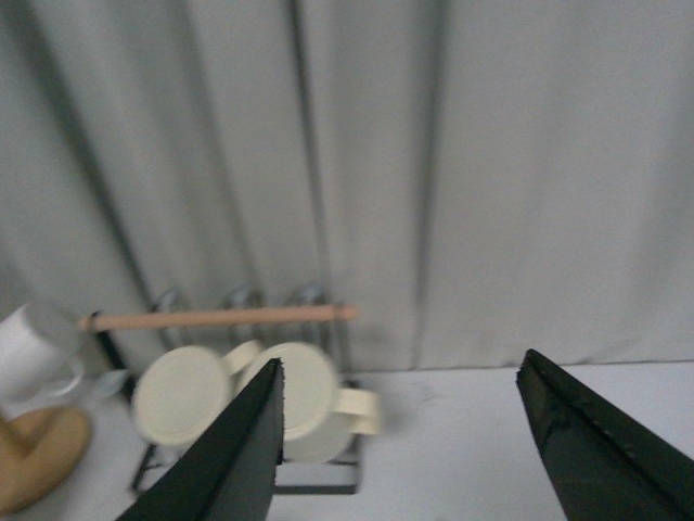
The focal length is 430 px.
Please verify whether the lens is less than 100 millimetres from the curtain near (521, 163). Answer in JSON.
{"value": false}

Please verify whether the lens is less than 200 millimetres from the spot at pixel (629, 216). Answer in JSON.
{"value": false}

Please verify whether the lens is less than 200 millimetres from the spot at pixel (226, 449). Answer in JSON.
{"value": true}

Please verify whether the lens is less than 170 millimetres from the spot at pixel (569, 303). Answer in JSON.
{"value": false}

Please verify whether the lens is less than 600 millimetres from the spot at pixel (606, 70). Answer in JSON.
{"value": true}

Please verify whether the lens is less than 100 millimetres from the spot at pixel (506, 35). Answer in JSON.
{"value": false}

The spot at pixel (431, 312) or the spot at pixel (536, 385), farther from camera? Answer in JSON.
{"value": "spot at pixel (431, 312)"}

